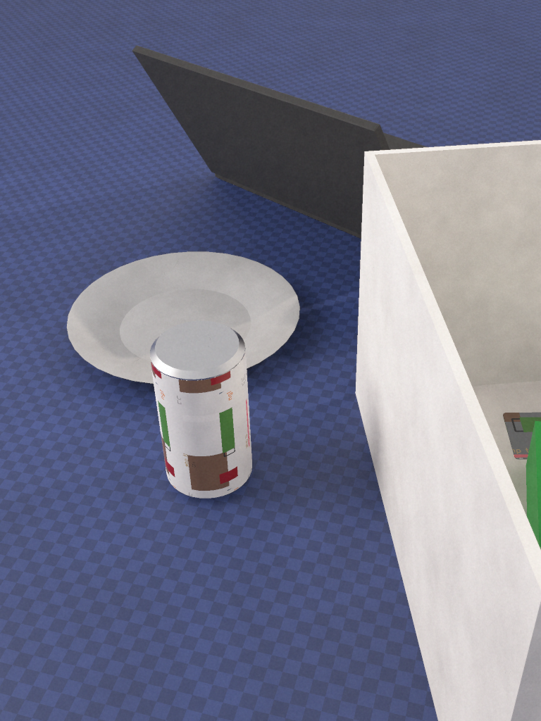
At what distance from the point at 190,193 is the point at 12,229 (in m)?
0.21

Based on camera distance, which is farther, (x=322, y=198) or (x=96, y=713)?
(x=322, y=198)

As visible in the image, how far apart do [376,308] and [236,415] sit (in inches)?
4.86

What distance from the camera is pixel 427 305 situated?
466mm

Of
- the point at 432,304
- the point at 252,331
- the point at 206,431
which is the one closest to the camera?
the point at 432,304

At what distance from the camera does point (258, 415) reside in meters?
0.73

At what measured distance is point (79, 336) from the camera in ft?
2.63

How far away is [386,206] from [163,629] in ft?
1.00

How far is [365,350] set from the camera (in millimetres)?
684

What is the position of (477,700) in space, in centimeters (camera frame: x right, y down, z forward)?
(9.9, 16.3, 42.3)

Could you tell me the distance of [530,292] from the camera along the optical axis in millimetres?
698

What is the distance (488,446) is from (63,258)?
662 mm

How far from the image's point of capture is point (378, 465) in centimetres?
66.1

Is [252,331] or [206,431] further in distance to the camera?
[252,331]

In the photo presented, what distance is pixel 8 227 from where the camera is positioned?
1.00 m

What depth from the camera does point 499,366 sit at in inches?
29.19

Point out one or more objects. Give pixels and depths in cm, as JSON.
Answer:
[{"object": "plate", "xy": [176, 296], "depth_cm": 87.3}]

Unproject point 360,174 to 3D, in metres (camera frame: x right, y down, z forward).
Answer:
(0.084, -0.175, 0.830)
